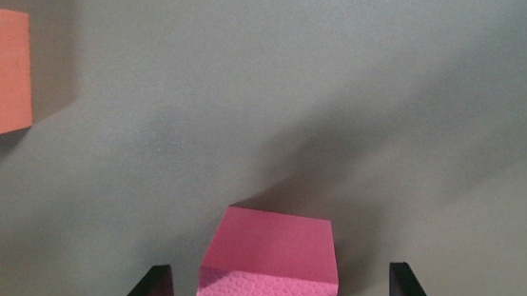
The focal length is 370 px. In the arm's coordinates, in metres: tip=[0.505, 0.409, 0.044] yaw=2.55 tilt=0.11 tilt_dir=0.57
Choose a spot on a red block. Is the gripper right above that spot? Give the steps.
Red block: at (271, 286)
Spot straight below the gripper: (282, 268)
Offset right in the picture ≈ -0.003 m
Offset up in the picture ≈ 0.003 m
Picture right, in the arm's axes = (cos(yaw), sin(yaw)) = (cos(2.55), sin(2.55)) = (-0.830, 0.558)
Picture up, in the arm's axes = (-sin(yaw), cos(yaw)) = (-0.558, -0.830)
Move = offset right × picture right + offset up × picture up = -0.003 × (-0.830, 0.558) + 0.003 × (-0.558, -0.830) = (0.001, -0.004) m
New position = tip + move = (0.505, 0.409) + (0.001, -0.004) = (0.506, 0.405) m
Length of the move = √(0.001² + (-0.004)²) = 0.004 m
Lined up (within 0.02 m)? 0.004 < 0.02, so yes
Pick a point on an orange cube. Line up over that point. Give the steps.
Orange cube: at (11, 72)
Spot straight below the gripper: (282, 268)
Offset right in the picture ≈ -0.137 m
Offset up in the picture ≈ 0.086 m
Picture right, in the arm's axes = (cos(yaw), sin(yaw)) = (cos(2.55), sin(2.55)) = (-0.830, 0.558)
Picture up, in the arm's axes = (-sin(yaw), cos(yaw)) = (-0.558, -0.830)
Move = offset right × picture right + offset up × picture up = -0.137 × (-0.830, 0.558) + 0.086 × (-0.558, -0.830) = (0.066, -0.148) m
New position = tip + move = (0.505, 0.409) + (0.066, -0.148) = (0.571, 0.261) m
Length of the move = √(0.066² + (-0.148)²) = 0.162 m
Already lined up (within 0.02 m)? 0.162 ≥ 0.02, so no
